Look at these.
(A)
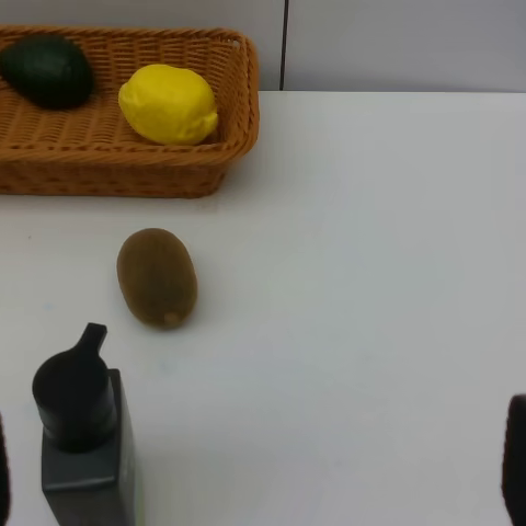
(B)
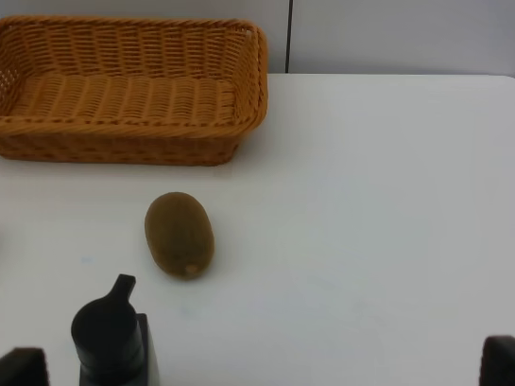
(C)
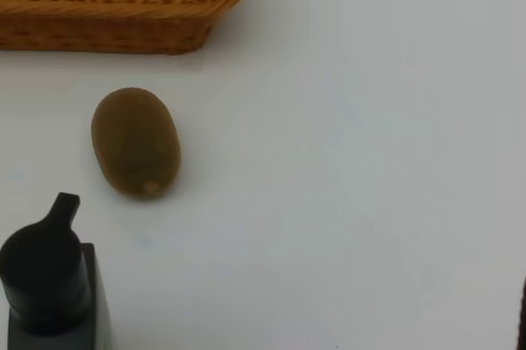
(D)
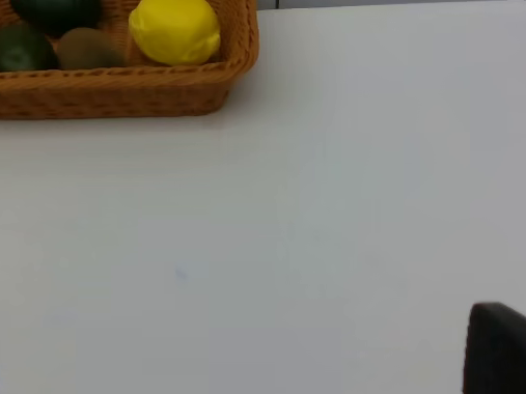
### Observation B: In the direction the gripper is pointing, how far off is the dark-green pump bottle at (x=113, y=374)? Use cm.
roughly 12.8 cm

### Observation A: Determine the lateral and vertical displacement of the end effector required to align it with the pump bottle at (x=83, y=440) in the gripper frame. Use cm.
left 6.5 cm, down 9.7 cm

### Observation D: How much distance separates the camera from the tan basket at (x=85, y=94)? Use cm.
roughly 52.9 cm

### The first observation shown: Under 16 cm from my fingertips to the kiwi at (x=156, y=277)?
nope

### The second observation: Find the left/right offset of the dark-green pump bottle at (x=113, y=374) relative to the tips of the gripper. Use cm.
left 6.7 cm

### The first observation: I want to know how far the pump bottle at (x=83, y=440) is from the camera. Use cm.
roughly 27.5 cm

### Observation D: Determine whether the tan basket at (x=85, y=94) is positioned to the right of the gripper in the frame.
nope

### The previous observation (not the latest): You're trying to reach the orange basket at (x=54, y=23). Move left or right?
left

